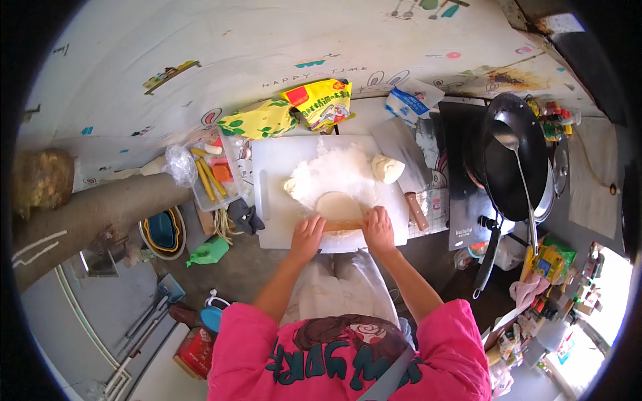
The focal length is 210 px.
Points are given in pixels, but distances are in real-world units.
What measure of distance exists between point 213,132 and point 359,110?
40.4cm

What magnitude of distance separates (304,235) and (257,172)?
8.60 inches

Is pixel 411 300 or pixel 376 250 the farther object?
pixel 376 250

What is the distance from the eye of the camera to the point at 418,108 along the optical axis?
1.482 ft

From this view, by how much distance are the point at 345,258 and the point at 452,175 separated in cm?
46.1

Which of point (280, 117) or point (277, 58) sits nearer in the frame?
point (277, 58)

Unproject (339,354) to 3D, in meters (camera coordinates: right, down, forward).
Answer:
(0.020, 0.194, 0.232)

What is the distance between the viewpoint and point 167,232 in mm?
803

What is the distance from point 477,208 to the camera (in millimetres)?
496

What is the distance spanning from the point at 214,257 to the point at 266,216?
747 millimetres

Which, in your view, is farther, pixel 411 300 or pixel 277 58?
pixel 411 300

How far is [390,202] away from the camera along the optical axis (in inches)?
21.81

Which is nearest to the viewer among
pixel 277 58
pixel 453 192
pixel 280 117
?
pixel 277 58

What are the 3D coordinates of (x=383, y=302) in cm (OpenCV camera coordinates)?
(14.1, 21.6, 44.5)

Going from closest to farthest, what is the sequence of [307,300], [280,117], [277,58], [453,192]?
[277,58]
[280,117]
[307,300]
[453,192]

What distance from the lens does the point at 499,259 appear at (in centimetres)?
99.2

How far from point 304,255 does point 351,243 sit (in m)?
0.15

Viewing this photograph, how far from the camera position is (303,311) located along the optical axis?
1.357 ft

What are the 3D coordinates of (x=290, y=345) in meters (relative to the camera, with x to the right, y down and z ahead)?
(-0.053, 0.210, 0.273)

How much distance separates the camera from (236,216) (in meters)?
0.57

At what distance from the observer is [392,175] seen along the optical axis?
500 millimetres

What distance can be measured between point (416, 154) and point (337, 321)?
0.47m

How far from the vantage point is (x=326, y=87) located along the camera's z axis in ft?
1.17
